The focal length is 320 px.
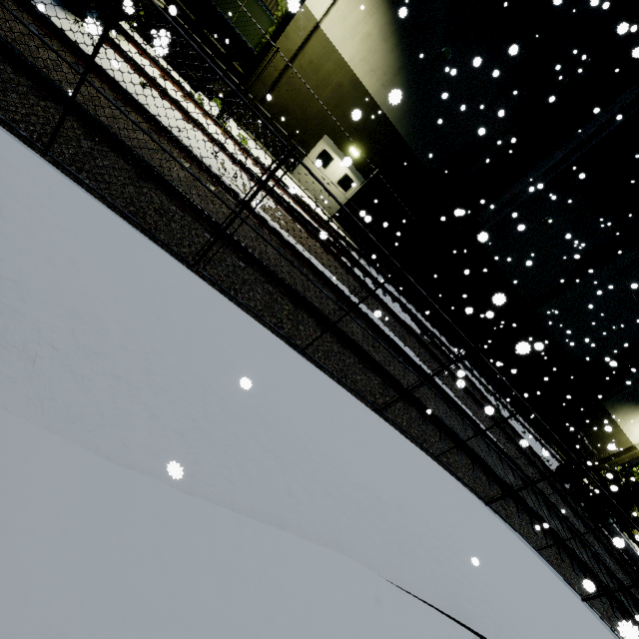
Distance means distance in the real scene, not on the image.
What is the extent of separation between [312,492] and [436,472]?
3.81 metres

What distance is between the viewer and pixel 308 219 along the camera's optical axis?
11.7 metres

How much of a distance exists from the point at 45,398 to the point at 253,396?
1915mm

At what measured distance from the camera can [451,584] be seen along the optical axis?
4508mm

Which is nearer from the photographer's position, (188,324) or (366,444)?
(188,324)

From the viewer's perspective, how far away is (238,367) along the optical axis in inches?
154

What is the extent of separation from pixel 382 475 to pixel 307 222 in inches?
323

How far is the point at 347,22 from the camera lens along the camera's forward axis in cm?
1310

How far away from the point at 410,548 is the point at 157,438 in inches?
143

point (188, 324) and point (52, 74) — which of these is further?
point (52, 74)

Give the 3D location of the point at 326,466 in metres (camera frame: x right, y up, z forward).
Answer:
(0.09, -1.82, 3.95)

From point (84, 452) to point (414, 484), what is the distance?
491 cm

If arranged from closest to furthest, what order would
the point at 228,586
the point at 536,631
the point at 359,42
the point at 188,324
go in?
the point at 228,586 → the point at 188,324 → the point at 536,631 → the point at 359,42

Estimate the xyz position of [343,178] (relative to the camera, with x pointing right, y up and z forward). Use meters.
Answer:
(1.25, 7.21, 16.31)

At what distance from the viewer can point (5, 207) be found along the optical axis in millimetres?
2963

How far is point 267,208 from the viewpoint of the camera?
29.7 feet

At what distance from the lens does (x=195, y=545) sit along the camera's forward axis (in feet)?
7.21

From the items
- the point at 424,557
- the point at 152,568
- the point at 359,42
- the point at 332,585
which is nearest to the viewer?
the point at 152,568

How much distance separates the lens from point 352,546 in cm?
366

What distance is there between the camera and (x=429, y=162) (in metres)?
15.9

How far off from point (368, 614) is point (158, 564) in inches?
80.3

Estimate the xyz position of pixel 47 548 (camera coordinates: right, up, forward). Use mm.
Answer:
(-1427, -1202, 1676)

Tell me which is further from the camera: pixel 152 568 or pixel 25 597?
pixel 152 568
